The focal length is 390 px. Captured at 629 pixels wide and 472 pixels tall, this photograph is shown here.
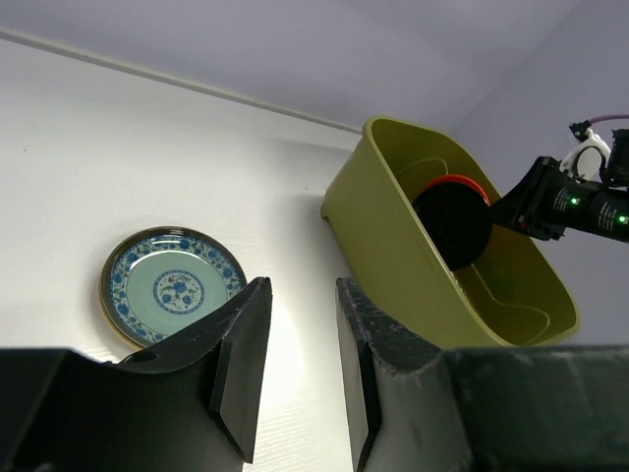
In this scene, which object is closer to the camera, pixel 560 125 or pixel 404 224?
pixel 404 224

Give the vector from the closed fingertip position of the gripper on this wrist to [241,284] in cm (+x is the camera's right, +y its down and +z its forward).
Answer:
(-8.1, 3.3, 29.2)

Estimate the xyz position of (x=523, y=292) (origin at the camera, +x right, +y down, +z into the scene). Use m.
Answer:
(0.328, 0.081, 0.608)

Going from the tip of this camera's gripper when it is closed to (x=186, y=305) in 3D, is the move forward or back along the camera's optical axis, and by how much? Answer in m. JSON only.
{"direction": "forward", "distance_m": 0.253}

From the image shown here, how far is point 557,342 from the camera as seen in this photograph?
0.483 metres

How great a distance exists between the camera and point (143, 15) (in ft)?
1.895

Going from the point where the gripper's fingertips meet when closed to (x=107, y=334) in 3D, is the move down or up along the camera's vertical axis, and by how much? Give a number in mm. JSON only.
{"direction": "down", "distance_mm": 72}

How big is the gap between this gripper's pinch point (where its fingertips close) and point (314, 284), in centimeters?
39.2

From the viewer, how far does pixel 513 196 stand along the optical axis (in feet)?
1.741

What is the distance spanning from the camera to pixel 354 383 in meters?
0.090

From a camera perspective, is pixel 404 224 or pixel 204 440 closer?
pixel 204 440

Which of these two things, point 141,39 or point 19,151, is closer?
point 19,151

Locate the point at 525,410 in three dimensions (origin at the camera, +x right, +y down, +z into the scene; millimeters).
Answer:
(17, 14, 31)

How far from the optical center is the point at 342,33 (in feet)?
2.295

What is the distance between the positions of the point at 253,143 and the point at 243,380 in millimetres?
603

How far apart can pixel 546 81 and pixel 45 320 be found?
3.201 feet

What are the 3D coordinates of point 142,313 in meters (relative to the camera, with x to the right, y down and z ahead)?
(-0.170, 0.070, 0.373)

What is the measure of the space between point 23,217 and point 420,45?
73.3cm

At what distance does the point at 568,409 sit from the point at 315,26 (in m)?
0.752

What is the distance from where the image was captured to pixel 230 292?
436 millimetres

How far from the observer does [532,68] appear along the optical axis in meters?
0.847

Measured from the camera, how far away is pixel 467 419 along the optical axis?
0.033 metres

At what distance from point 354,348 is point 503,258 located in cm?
63.2

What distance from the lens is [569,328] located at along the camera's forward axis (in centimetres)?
49.6

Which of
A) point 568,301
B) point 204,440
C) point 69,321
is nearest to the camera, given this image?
point 204,440

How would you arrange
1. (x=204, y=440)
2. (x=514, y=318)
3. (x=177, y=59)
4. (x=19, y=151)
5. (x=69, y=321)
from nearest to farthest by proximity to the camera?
(x=204, y=440)
(x=69, y=321)
(x=19, y=151)
(x=514, y=318)
(x=177, y=59)

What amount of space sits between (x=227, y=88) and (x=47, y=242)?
460 mm
